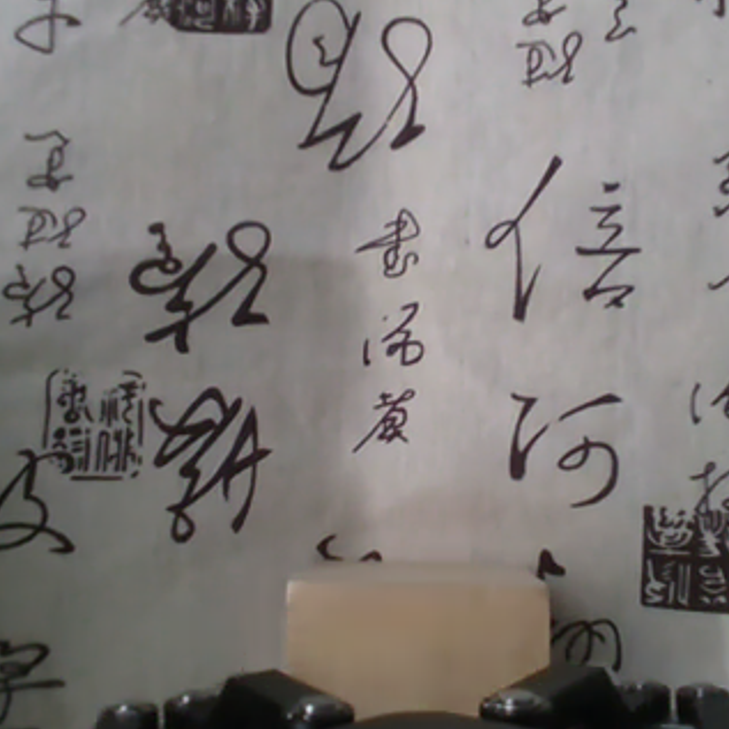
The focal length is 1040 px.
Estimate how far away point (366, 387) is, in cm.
29.3
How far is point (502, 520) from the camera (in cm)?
29.0
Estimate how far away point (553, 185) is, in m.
0.30
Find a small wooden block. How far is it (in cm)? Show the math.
Position in the image: (415, 638)
Opposite edges: (286, 641), (548, 641)
Size in the image = 548 - 286 = 262 px
Real size ≈ 5.9 cm
Depth = focal length × real size / size in the image = 1040 × 5.9 / 262 = 23.4 cm
